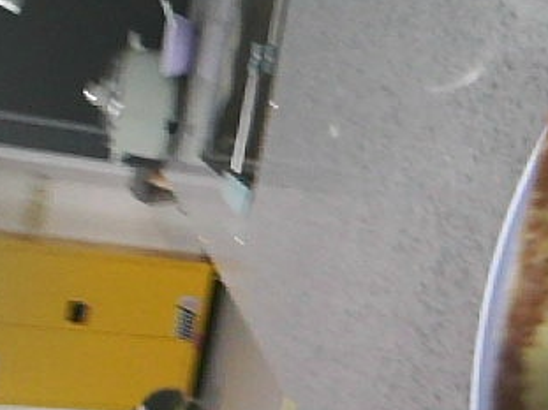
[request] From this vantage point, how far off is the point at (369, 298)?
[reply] 49.8 centimetres
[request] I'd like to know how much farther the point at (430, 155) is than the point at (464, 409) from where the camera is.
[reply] 8.3 centimetres
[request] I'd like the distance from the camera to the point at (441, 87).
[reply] 44.5 centimetres
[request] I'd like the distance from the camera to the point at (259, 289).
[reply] 78.5 centimetres
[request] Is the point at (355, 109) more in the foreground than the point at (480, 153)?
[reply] No
